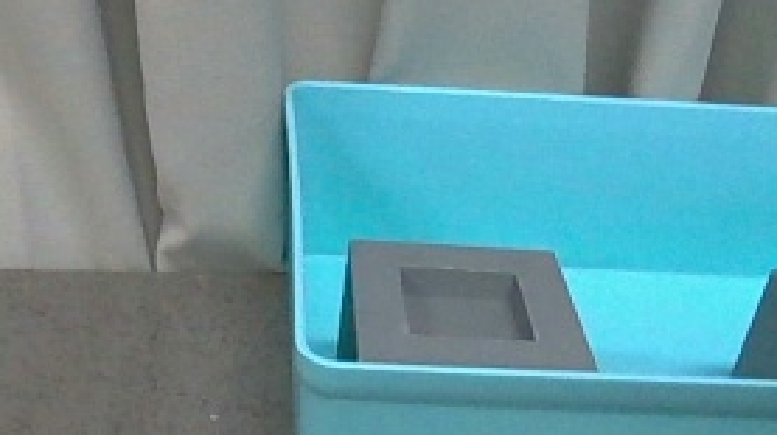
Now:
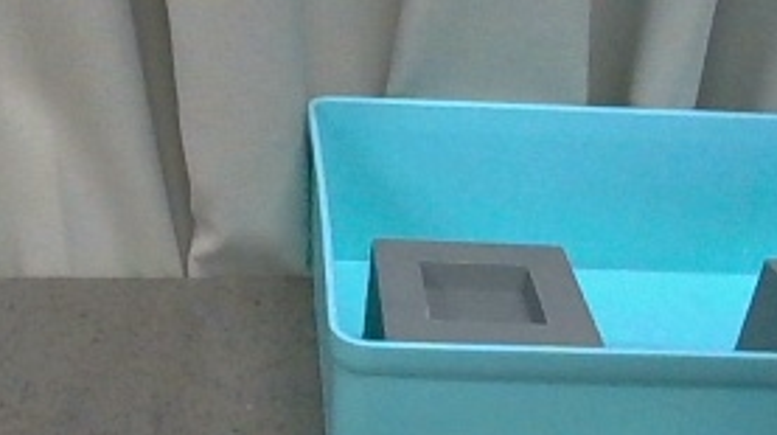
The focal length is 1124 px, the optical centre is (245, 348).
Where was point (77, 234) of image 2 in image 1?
[37, 224]
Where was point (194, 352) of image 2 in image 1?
[158, 354]
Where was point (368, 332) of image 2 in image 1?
[341, 350]
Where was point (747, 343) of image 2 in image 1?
[749, 365]
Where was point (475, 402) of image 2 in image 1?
[454, 428]
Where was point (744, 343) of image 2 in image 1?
[746, 365]
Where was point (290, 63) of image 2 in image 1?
[265, 45]
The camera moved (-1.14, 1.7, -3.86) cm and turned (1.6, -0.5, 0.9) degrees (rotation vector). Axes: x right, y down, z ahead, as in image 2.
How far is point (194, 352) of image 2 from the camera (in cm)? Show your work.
In image 1: (158, 354)
Lens distortion: small
With the camera's turn undone = (158, 354) rotated by (-1.6, 0.5, -0.9) degrees = (168, 387)
Shift in y = 387 - 352 = 35 px
Pixels from centre = 387 - 348 = 39 px
Depth = (focal length · move down - pixels from centre · move ahead) / shift = (1124 · 1.7 - 39 · (-3.86)) / 35 = (1910.8 - (-150.54)) / 35 = 2061.34 / 35 = 58.9 cm
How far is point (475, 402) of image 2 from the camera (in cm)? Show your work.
In image 1: (454, 428)
Lens distortion: small
With the camera's turn undone = (454, 428) rotated by (-1.6, 0.5, -0.9) degrees = (466, 456)
Shift in y = 456 - 402 = 54 px
Pixels from centre = 456 - 348 = 108 px
Depth = (focal length · move down - pixels from centre · move ahead) / shift = (1124 · 1.7 - 108 · (-3.86)) / 54 = (1910.8 - (-416.88)) / 54 = 2327.68 / 54 = 43.1 cm
